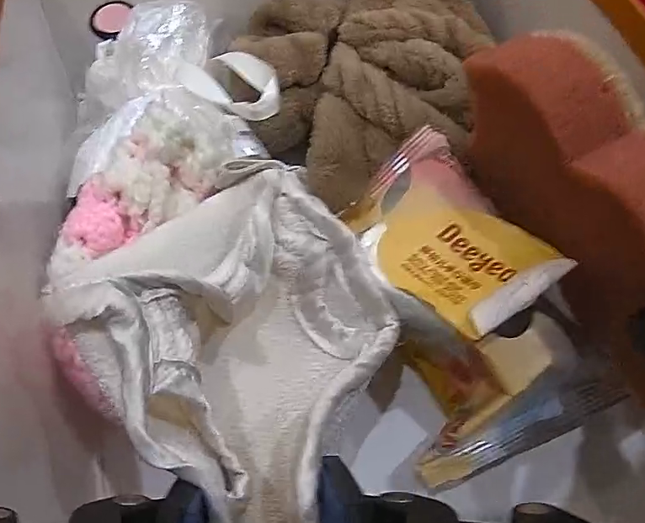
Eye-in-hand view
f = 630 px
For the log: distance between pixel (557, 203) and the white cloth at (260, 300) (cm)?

9.4

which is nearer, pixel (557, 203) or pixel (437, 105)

pixel (557, 203)

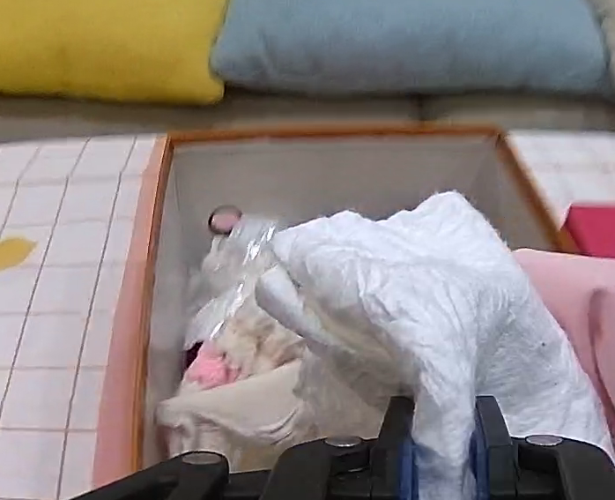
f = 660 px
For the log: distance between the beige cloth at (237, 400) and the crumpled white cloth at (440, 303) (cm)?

19.1

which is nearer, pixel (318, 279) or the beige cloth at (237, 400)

pixel (318, 279)

